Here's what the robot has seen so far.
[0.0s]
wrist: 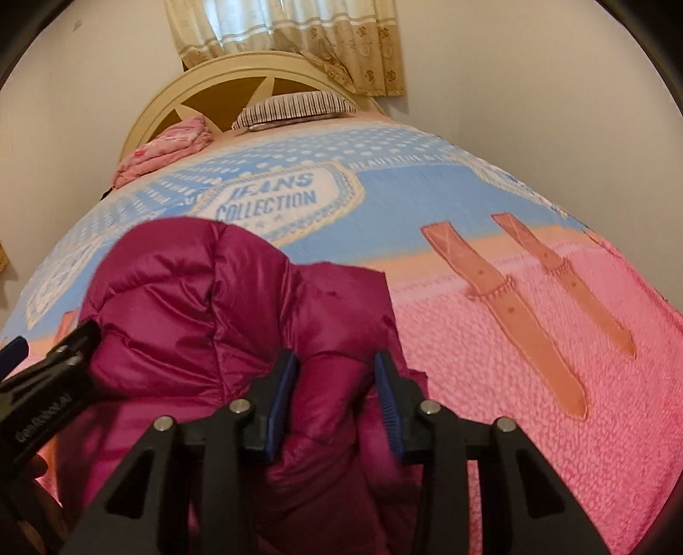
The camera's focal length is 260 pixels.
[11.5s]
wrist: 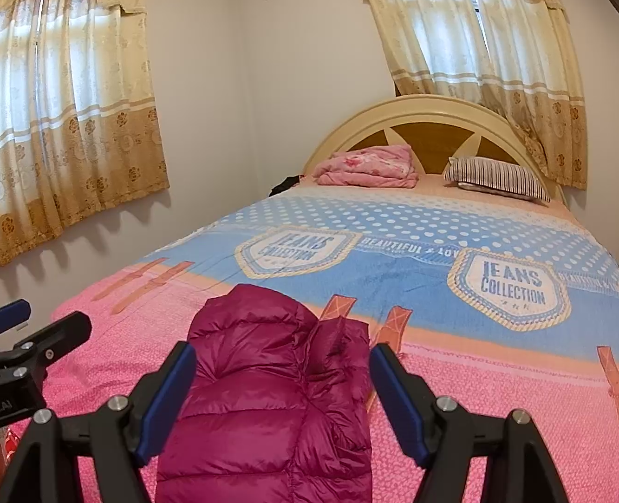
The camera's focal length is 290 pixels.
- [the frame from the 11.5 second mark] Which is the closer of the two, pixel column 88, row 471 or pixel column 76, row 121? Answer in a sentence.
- Pretty sure it's pixel column 88, row 471.
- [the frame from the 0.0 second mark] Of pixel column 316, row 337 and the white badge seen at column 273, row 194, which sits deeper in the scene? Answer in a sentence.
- The farther one is the white badge seen at column 273, row 194.
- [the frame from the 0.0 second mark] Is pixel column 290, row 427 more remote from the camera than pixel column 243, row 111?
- nope
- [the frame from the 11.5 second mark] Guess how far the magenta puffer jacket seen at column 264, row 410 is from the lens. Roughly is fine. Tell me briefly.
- Somewhere near 270 mm.
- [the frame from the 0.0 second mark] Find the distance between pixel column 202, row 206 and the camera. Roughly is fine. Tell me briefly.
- 431 mm, roughly.
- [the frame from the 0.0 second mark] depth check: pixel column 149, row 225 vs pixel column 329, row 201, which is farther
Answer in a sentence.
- Pixel column 329, row 201 sits farther back.
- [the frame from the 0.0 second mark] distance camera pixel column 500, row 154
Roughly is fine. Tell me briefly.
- Approximately 1178 mm.
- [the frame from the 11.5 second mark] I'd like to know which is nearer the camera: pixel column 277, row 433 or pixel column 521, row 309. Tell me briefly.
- Pixel column 277, row 433.
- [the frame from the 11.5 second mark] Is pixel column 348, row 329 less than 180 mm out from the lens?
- nope
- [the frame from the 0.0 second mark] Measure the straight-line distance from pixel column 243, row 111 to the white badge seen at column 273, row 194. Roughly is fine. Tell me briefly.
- Roughly 1047 mm in a straight line.
